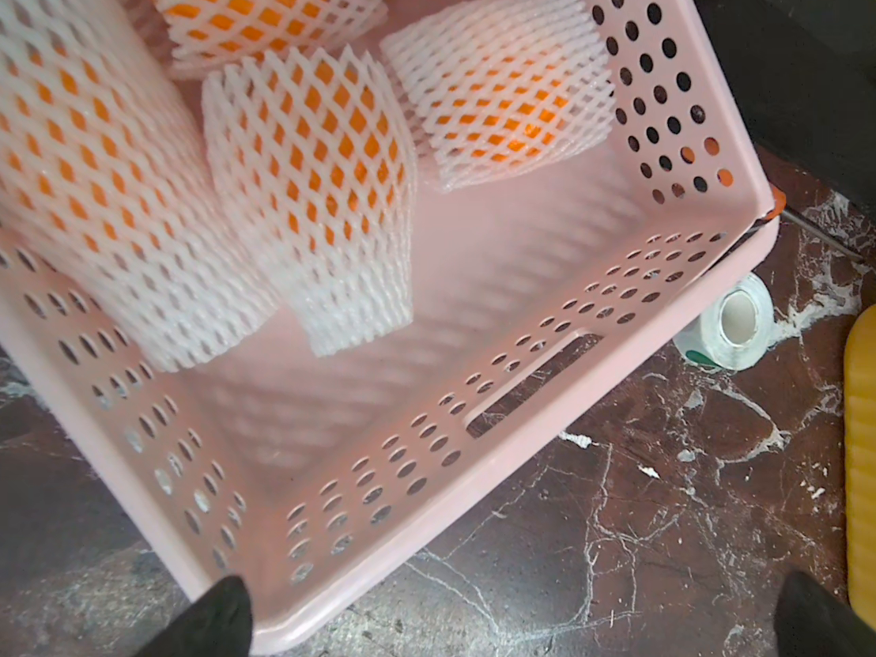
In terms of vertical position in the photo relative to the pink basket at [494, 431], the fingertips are further down.
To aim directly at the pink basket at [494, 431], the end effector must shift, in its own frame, down.
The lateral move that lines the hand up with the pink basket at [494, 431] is 0.007m left.
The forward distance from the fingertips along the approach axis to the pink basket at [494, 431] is 0.092m.
